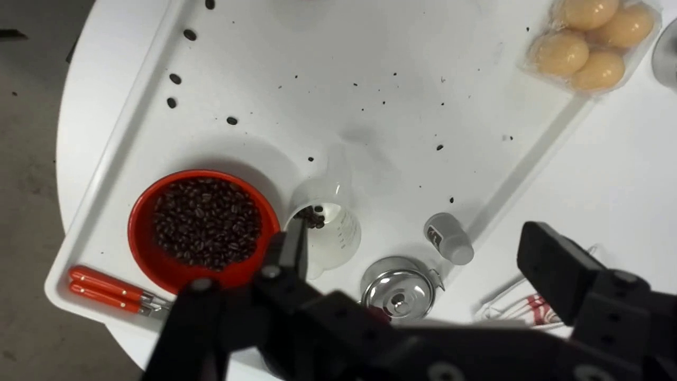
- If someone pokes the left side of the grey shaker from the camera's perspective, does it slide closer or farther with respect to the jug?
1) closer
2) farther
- 2
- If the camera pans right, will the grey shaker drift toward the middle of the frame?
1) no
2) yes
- 2
